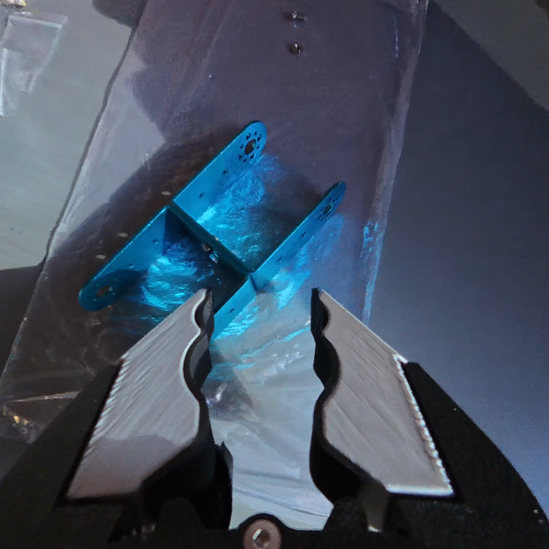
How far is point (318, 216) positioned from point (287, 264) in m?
0.028

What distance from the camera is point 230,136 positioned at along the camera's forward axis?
204 millimetres

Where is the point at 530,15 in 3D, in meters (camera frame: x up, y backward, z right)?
(0.141, -0.216, 0.144)

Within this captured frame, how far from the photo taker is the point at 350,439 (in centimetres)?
6.7

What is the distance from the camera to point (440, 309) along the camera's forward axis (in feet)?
0.530

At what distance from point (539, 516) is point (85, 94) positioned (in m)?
0.279

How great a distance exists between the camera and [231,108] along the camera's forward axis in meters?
0.211

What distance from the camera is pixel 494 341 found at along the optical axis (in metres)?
0.154

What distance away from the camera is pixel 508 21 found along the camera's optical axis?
0.216m

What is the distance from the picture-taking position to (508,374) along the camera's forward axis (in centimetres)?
14.9

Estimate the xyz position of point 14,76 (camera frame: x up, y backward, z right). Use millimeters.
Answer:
(122, -231, -166)

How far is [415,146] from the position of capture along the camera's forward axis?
0.634ft

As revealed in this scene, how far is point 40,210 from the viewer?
198 mm

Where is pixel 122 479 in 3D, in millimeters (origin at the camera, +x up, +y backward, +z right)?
(-39, -58, -29)
